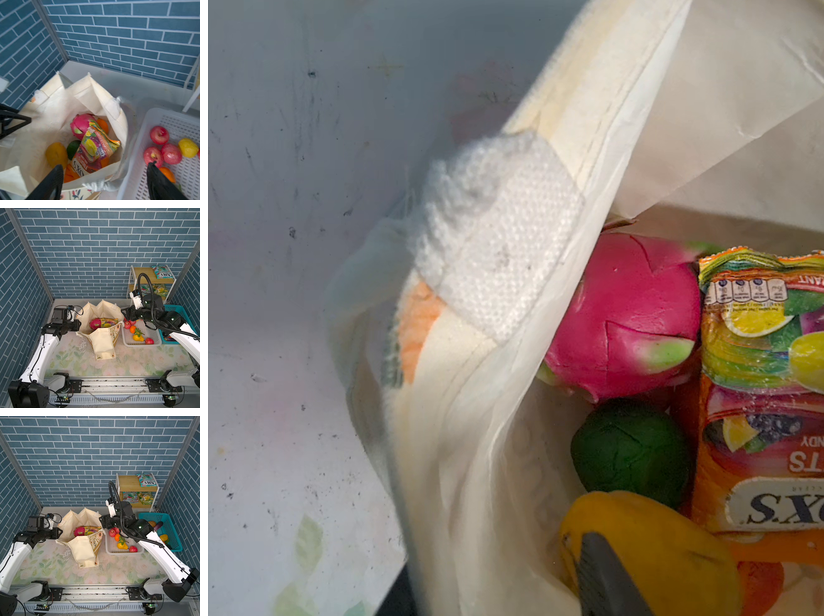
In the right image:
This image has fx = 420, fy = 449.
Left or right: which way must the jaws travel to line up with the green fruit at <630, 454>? right
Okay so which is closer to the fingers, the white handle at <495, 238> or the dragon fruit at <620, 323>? white handle
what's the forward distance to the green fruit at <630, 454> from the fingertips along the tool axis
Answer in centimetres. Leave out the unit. 9.5
